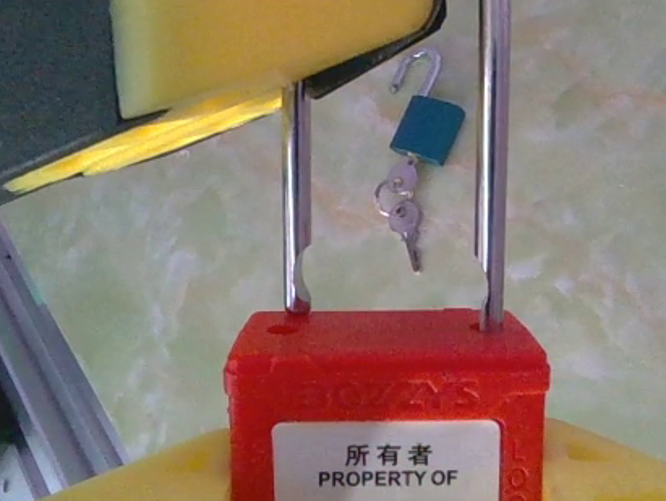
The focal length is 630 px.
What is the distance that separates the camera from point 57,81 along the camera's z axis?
66mm

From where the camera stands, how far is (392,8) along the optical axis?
2.85 inches

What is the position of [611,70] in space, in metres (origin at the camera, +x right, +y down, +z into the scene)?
(0.105, -0.067, 0.227)

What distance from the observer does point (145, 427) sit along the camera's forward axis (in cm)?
30.1

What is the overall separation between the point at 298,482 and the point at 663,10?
22.6 cm

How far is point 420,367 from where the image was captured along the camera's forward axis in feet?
0.240

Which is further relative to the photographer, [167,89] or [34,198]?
[34,198]

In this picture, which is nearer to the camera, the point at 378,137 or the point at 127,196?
the point at 378,137

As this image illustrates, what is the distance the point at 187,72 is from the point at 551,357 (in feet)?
0.606

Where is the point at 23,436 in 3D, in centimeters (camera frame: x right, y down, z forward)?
(-16.0, 9.6, 34.2)

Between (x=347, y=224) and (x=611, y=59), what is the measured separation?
12.4cm

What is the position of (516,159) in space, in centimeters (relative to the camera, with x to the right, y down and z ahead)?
(7.1, -3.5, 23.8)

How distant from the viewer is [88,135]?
0.067 meters

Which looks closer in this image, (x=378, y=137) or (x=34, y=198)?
(x=378, y=137)

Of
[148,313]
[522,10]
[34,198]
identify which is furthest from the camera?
[34,198]

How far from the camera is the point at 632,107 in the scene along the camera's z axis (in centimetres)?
22.0

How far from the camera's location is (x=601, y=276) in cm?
21.3

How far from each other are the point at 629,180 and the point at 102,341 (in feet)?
0.846

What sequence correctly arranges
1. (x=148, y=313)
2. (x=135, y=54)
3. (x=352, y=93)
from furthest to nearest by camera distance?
(x=148, y=313)
(x=352, y=93)
(x=135, y=54)

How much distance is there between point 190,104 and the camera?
6.9 centimetres

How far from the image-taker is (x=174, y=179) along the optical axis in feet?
1.087

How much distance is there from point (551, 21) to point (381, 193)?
98 millimetres

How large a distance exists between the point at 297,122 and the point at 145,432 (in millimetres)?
253
